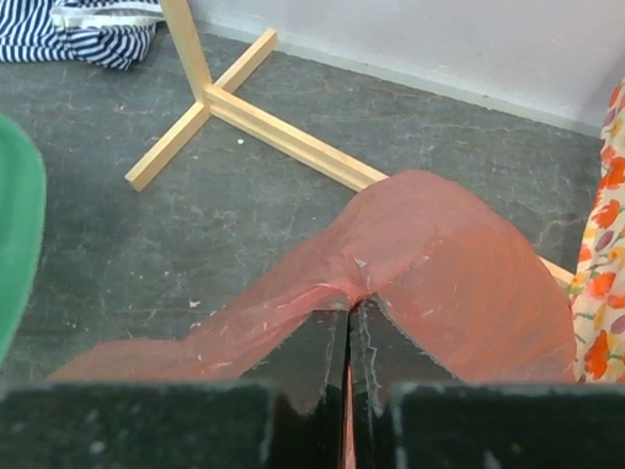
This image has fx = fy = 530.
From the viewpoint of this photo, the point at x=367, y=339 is 9.5 cm away.
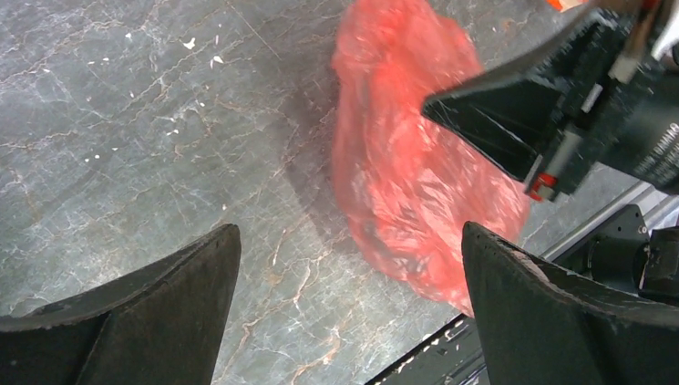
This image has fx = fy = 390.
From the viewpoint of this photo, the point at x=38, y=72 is 29.9 cm away.
